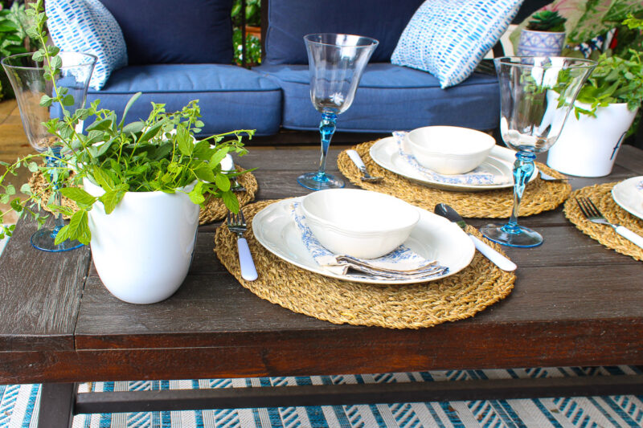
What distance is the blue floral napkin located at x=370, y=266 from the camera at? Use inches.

34.0in.

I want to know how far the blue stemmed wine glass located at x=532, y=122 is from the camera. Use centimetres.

99.7cm.

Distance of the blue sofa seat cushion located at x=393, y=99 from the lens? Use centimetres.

213.3cm.

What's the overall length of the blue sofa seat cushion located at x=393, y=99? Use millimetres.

654mm.

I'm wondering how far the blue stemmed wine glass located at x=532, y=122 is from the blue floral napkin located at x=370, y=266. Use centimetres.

29.9cm.

